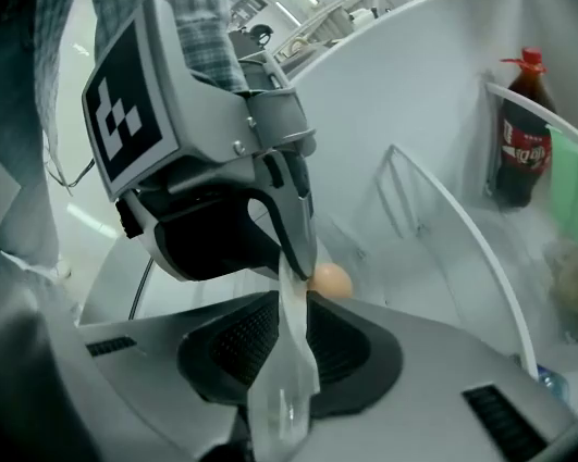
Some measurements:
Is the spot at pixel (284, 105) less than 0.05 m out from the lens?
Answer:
no
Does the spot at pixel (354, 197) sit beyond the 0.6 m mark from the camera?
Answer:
no
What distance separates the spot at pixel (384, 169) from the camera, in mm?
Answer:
226 mm
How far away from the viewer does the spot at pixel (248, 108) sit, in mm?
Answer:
79 mm
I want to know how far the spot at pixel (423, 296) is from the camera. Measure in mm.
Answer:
301 mm
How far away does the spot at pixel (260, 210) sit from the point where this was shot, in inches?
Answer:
10.6 in
